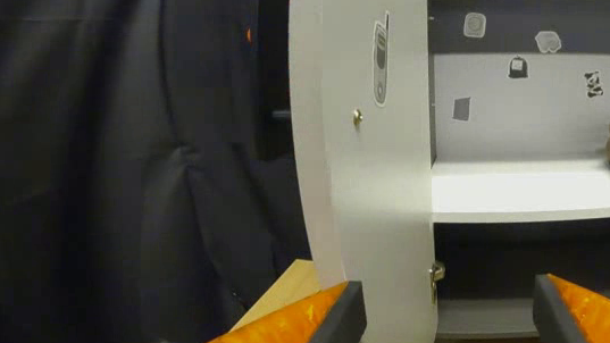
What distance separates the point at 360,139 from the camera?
0.18 m

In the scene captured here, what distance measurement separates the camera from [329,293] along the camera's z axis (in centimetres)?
15.1

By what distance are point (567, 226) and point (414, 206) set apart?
46.5cm

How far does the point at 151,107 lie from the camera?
93.2 cm

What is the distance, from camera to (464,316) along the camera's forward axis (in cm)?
44.0

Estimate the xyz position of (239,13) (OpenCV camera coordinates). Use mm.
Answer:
(-239, -521, 1017)

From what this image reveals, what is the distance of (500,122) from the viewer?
0.53 meters

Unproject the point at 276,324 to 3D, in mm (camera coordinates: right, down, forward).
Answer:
(-15, 63, 125)

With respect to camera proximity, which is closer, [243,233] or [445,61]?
[445,61]

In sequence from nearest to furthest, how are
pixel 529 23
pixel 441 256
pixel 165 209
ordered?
pixel 529 23, pixel 441 256, pixel 165 209

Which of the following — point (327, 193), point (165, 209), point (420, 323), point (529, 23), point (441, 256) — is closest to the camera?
point (327, 193)

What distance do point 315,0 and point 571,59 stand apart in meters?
0.55

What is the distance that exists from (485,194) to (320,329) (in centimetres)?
35.8

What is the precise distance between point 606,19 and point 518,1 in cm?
16.3

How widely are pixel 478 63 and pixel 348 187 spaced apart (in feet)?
1.61

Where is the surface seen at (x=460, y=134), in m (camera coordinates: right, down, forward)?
(0.260, -0.069, 0.567)

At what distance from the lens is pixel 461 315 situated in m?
0.45

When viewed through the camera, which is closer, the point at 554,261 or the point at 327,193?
the point at 327,193

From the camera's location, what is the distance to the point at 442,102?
566 mm

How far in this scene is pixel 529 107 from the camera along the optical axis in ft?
1.64

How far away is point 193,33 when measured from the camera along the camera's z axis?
97.2 centimetres

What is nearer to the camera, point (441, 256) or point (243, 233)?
point (441, 256)

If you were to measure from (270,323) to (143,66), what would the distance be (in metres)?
0.96
